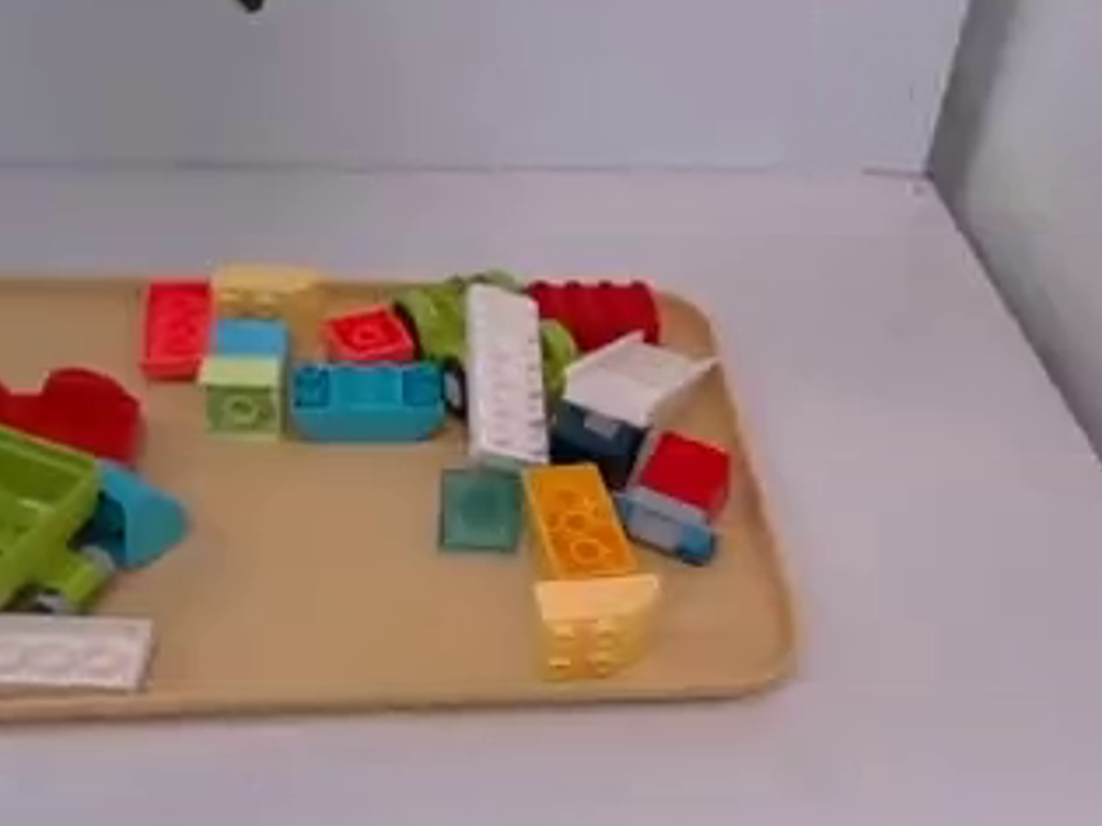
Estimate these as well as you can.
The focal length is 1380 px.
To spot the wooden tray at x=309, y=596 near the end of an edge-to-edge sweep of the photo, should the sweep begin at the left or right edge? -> right
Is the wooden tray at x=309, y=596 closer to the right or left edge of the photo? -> left
